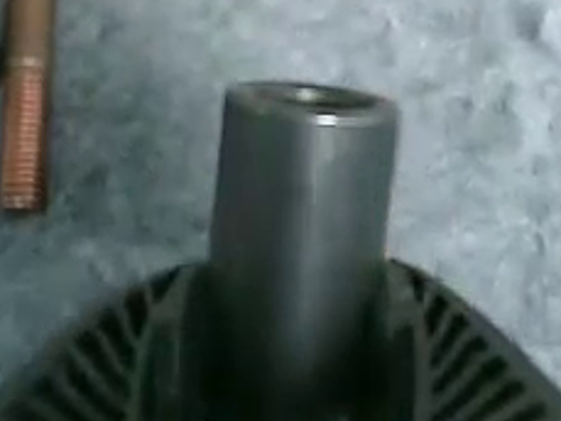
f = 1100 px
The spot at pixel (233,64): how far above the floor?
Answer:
0.000 metres
